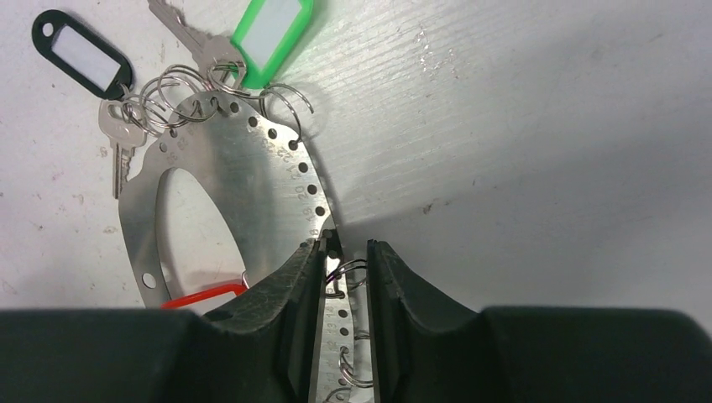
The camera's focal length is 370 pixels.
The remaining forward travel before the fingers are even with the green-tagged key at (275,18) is five centimetres.
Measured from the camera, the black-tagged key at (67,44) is sixteen centimetres away.
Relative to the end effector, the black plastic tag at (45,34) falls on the left.
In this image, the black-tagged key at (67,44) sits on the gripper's left.
